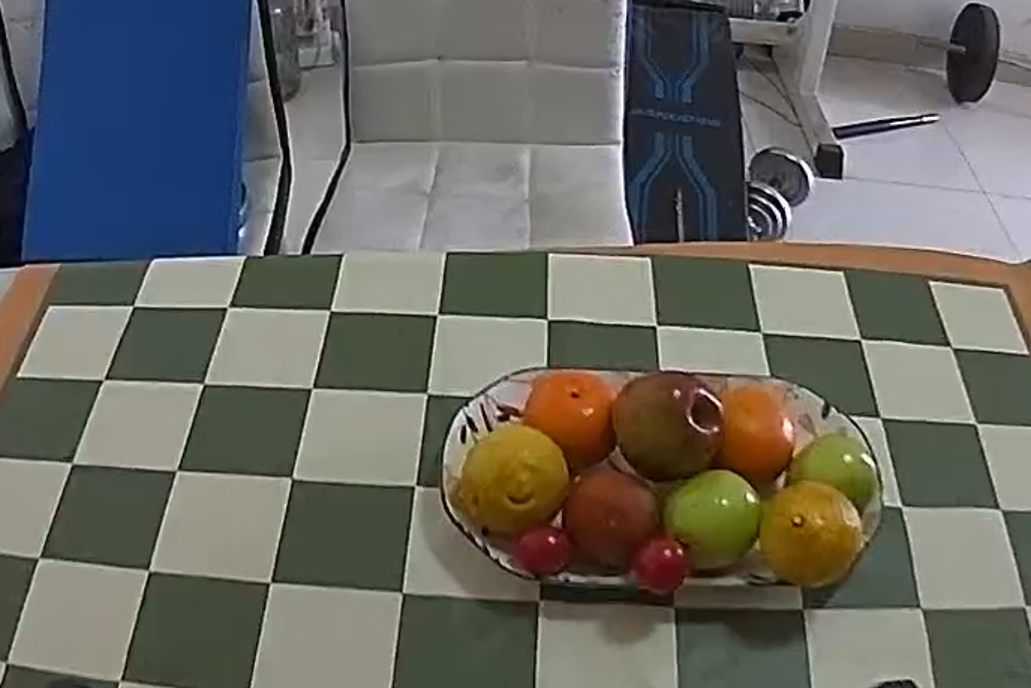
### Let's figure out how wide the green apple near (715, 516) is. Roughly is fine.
0.05 metres

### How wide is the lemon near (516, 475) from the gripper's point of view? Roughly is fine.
0.06 metres

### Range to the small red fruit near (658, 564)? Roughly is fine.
0.48 metres

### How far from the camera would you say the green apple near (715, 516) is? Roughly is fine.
0.49 metres

